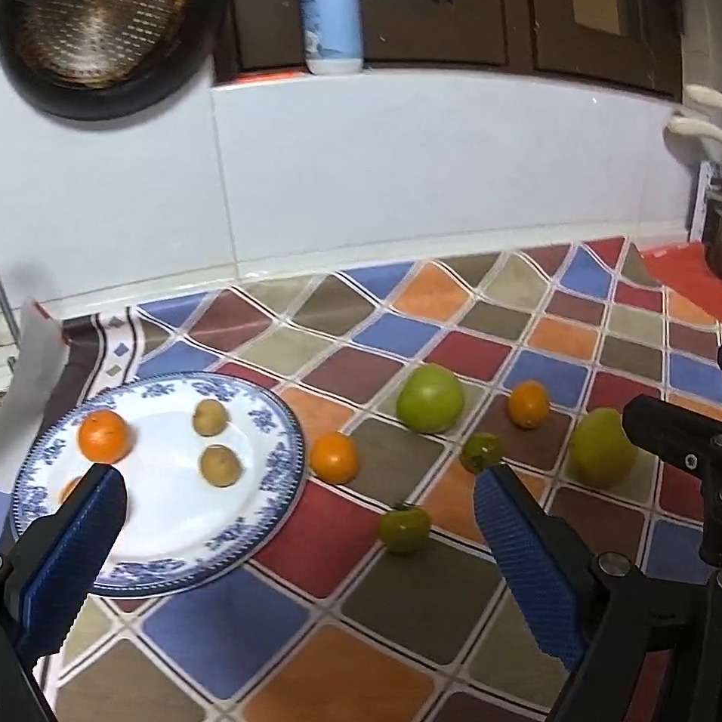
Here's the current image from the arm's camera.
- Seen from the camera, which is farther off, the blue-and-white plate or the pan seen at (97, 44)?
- The pan.
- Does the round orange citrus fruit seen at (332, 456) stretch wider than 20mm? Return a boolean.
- True
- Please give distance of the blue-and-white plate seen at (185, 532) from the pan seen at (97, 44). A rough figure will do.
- 396mm.
